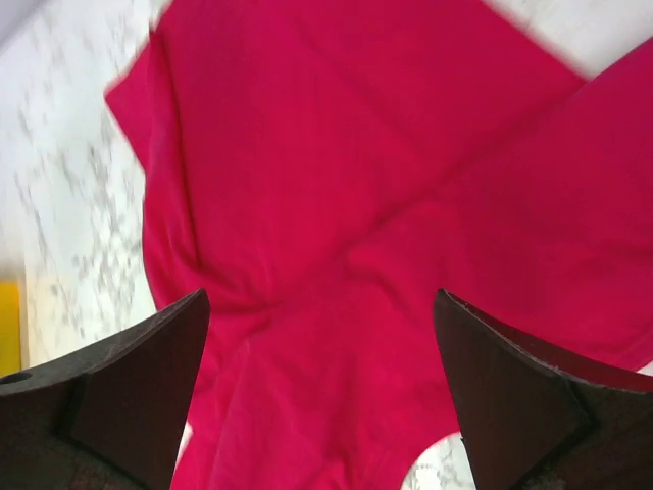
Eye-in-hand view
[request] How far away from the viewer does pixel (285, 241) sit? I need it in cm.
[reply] approximately 33.9 cm
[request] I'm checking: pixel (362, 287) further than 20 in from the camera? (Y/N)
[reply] N
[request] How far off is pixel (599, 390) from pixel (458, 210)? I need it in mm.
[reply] approximately 208 mm
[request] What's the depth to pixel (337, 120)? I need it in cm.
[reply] approximately 32.0 cm
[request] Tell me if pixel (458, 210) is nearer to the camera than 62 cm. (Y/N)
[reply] Y
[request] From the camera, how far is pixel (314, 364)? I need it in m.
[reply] approximately 0.297 m
